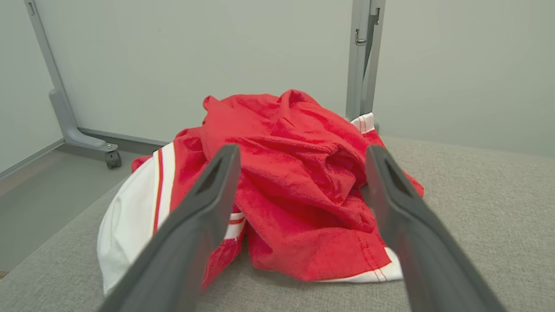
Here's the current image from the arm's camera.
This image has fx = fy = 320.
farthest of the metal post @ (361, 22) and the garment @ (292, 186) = The metal post
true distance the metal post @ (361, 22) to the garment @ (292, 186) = 499 mm
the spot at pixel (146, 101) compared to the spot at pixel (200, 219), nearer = The spot at pixel (200, 219)
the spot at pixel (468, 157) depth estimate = 359 mm
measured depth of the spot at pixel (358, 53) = 633 mm
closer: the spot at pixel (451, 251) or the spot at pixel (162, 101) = The spot at pixel (451, 251)
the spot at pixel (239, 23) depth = 677 mm
